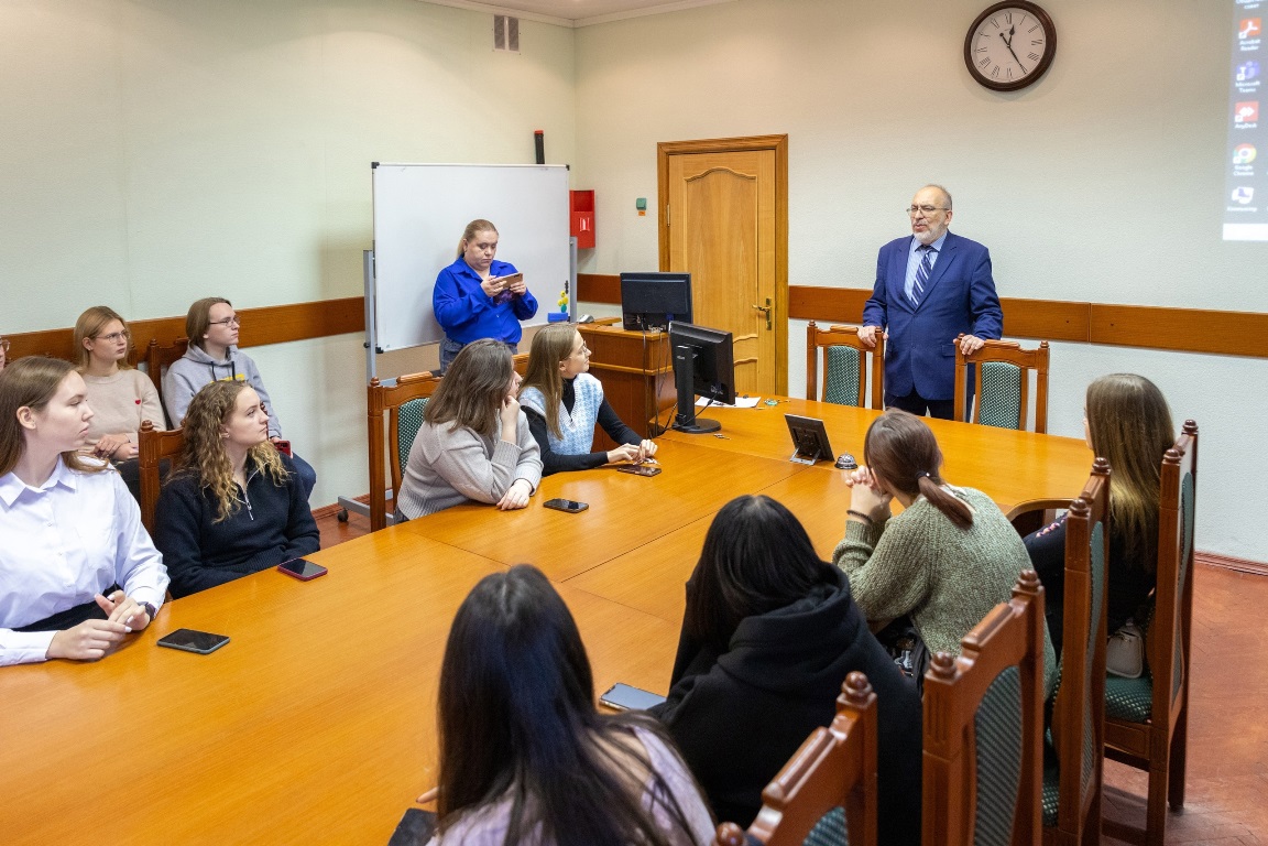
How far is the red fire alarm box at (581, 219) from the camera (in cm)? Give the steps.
Edges: (582, 190), (583, 249)
Actual size ≈ 40.2 cm
Size in pixels = √((583 - 582)² + (249 - 190)²) = 59 px
Focal length ≈ 1020 px
Distance from the camera = focal length × actual size / size in pixels = 1020 × 40.2 / 59 = 695.0 cm
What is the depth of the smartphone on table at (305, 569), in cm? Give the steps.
Edges: (277, 566), (327, 573)
Actual size ≈ 12.6 cm
Size in pixels = √((327 - 277)² + (573 - 566)²) = 50 px
Distance from the camera = focal length × actual size / size in pixels = 1020 × 12.6 / 50 = 257.0 cm
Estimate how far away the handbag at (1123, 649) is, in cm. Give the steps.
Edges: (1131, 619), (1126, 678)
Actual size ≈ 14.4 cm
Size in pixels = √((1131 - 1126)² + (678 - 619)²) = 59 px
Distance from the camera = focal length × actual size / size in pixels = 1020 × 14.4 / 59 = 248.9 cm
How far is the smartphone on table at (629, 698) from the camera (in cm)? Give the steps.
Edges: (600, 702), (665, 698)
Actual size ≈ 12.2 cm
Size in pixels = √((665 - 600)² + (702 - 698)²) = 65 px
Distance from the camera = focal length × actual size / size in pixels = 1020 × 12.2 / 65 = 191.4 cm
